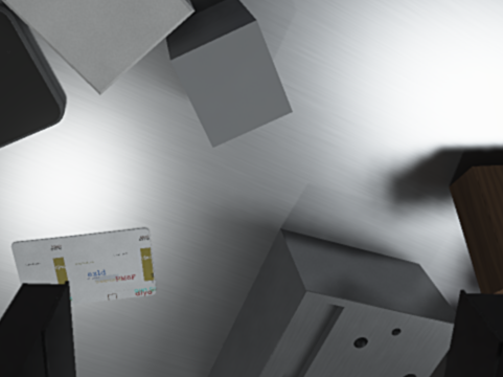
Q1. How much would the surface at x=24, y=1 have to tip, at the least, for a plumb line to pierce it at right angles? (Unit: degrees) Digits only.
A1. 0

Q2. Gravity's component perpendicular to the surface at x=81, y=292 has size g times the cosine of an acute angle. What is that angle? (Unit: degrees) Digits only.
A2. 0

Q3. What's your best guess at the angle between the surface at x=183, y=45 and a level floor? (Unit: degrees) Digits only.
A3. 90

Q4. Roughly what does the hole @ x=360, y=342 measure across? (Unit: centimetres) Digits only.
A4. 0.9

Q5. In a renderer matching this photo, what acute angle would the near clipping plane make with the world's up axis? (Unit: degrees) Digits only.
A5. 58

